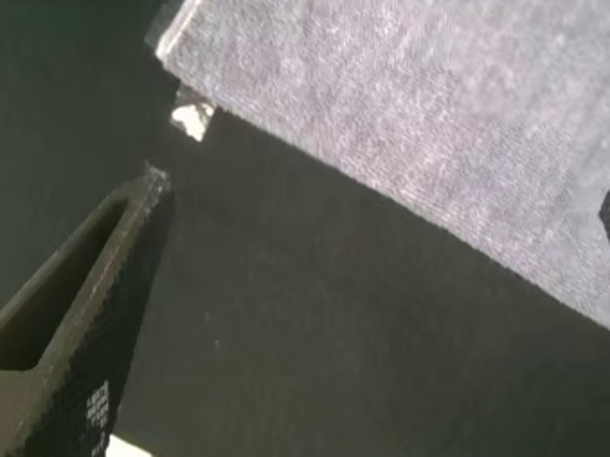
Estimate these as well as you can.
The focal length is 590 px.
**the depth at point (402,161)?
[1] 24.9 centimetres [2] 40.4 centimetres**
[1]

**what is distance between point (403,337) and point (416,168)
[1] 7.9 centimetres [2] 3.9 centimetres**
[1]

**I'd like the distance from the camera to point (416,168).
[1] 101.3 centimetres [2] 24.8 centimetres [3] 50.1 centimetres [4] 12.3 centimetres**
[2]

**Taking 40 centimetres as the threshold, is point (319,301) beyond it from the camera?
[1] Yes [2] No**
[2]

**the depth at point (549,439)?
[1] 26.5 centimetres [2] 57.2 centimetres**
[1]

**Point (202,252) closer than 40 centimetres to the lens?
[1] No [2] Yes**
[2]

